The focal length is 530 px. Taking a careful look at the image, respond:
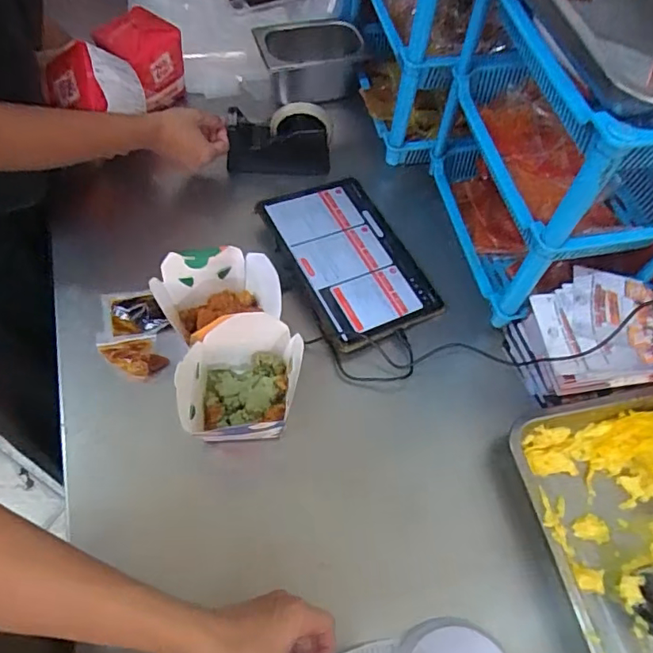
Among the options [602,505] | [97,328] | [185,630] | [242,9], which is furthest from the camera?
[242,9]

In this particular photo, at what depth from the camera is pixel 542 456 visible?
0.603 metres

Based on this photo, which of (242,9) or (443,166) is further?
(242,9)

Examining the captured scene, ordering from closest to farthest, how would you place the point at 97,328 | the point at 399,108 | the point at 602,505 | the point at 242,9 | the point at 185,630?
1. the point at 185,630
2. the point at 602,505
3. the point at 97,328
4. the point at 399,108
5. the point at 242,9

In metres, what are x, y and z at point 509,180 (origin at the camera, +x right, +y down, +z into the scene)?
(0.226, -0.180, 0.650)

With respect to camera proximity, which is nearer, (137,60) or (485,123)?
(485,123)

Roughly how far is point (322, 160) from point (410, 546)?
56.1cm

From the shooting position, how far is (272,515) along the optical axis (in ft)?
2.360

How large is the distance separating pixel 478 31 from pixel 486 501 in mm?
574

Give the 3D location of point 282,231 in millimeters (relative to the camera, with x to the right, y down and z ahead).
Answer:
(-60, -130, 717)

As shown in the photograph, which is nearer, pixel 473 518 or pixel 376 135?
pixel 473 518

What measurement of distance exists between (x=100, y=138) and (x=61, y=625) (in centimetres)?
51.9

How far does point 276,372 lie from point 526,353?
31.9 cm

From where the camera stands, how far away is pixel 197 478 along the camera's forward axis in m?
0.708

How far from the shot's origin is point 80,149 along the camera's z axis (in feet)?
1.991

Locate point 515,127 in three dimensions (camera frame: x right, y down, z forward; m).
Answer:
(0.238, -0.251, 0.665)

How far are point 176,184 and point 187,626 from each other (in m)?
0.667

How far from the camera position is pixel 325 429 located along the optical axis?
2.244ft

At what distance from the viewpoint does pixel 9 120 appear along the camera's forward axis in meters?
0.532

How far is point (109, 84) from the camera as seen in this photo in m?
0.674

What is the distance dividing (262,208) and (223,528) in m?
0.443

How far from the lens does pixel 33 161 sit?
0.582m

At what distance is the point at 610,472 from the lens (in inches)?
23.92
